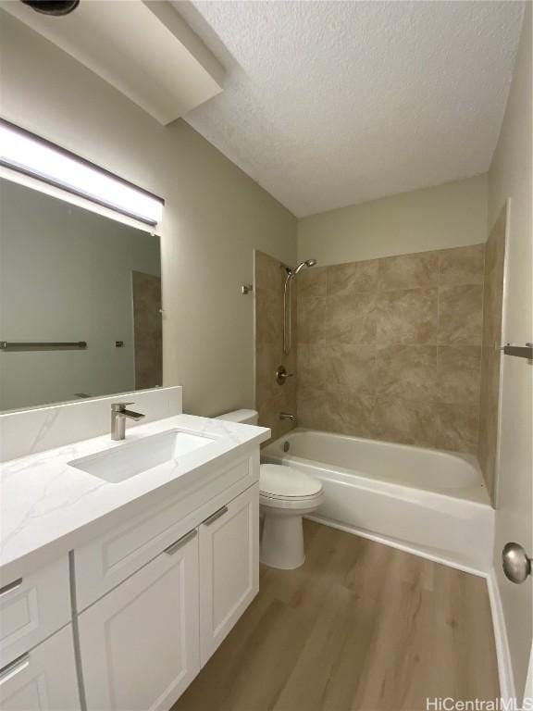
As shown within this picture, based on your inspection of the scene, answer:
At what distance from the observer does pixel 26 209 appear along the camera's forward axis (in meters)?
0.97

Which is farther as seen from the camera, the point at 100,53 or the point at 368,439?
the point at 368,439

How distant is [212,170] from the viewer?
1.73 m

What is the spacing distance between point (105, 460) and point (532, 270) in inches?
62.0

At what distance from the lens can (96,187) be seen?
3.83 ft

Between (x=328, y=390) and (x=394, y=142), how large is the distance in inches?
72.0

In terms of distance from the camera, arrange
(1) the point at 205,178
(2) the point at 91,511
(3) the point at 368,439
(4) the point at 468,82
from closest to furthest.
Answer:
(2) the point at 91,511, (4) the point at 468,82, (1) the point at 205,178, (3) the point at 368,439

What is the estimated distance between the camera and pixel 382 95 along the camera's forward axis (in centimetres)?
134

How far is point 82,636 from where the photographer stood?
0.62 m

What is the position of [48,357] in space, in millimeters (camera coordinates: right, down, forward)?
(-793, 8, 1038)

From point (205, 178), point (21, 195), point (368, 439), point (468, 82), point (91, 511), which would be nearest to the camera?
point (91, 511)

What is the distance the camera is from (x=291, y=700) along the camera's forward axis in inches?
38.9

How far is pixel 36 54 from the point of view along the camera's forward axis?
965 millimetres

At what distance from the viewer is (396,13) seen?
39.6 inches

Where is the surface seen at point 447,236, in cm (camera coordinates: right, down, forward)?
(134, -88, 211)

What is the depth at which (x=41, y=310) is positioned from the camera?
101 cm

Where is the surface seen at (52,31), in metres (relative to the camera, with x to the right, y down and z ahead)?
(-0.72, -1.08, 0.95)

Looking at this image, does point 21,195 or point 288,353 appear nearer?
point 21,195

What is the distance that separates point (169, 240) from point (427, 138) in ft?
5.13

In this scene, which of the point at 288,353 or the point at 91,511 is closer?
the point at 91,511

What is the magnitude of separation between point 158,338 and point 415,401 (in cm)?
195

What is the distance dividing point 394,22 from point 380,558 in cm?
243

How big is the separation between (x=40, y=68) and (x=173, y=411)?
1410 millimetres
